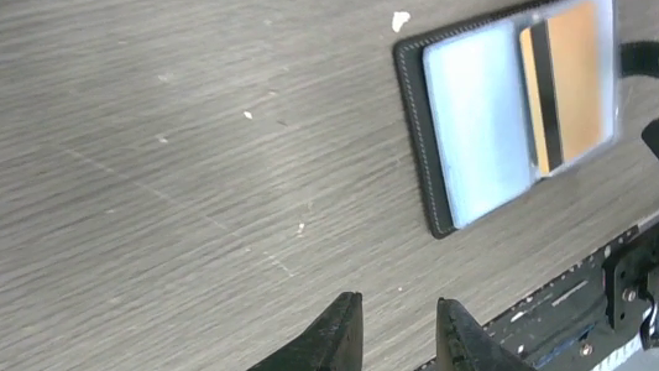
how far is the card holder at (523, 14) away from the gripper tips approx. 19.6cm
